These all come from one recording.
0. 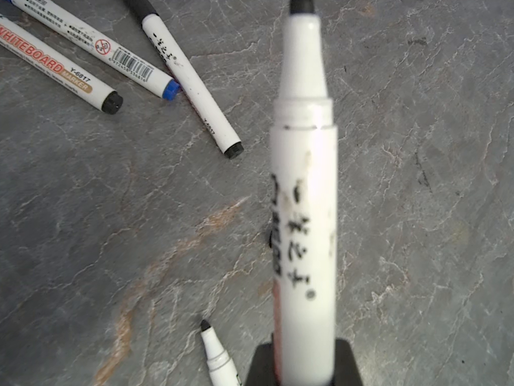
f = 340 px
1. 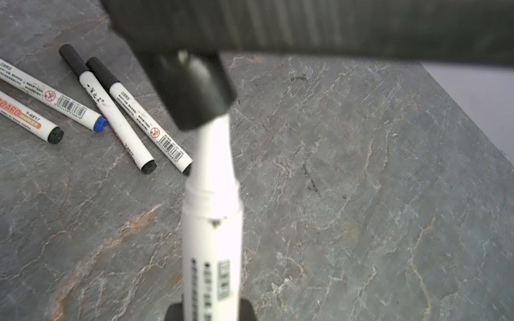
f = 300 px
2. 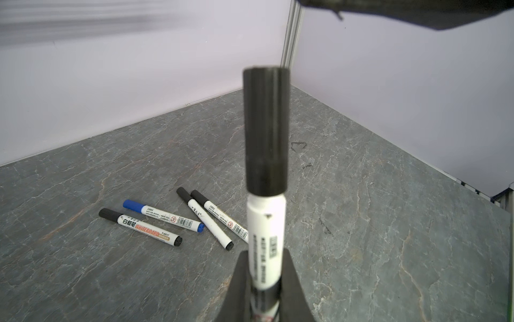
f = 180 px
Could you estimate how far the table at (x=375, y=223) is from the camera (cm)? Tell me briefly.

33.5 cm.

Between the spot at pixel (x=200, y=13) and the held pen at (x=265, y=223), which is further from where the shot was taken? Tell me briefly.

It's the spot at pixel (x=200, y=13).

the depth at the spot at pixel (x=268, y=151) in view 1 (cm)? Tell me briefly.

I'd say 32.2 cm.

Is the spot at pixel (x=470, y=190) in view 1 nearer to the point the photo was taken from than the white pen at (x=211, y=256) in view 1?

no

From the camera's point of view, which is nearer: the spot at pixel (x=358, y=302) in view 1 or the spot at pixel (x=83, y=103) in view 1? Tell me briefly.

The spot at pixel (x=83, y=103) in view 1, it seems.

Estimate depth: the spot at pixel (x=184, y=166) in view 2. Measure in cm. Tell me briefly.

The spot at pixel (x=184, y=166) in view 2 sits about 37.4 cm away.

